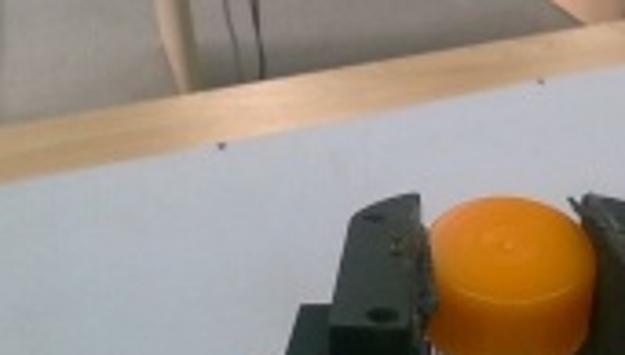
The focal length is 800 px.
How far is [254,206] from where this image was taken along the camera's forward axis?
0.39m

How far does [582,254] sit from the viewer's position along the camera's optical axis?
0.315ft

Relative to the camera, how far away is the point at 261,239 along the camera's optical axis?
0.37 metres

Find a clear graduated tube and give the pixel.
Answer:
(509, 283)

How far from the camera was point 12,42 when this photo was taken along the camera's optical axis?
2336 mm

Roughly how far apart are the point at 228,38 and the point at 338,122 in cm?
133.8

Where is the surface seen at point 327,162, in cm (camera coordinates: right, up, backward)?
(0.9, 0.7, -42.1)

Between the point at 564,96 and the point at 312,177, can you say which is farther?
the point at 564,96

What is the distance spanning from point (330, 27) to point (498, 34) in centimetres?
46.9

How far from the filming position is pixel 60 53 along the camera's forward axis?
2.27m

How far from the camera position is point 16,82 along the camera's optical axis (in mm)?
2117

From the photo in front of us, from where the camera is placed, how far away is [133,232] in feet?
1.24

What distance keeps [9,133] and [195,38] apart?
4.120 ft

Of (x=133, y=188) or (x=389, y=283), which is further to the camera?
(x=133, y=188)

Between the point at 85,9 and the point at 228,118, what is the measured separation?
84.65 inches

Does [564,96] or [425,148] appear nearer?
[425,148]

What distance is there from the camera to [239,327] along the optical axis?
0.32 m

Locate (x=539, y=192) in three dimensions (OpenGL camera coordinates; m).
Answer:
(0.114, -0.007, -0.389)
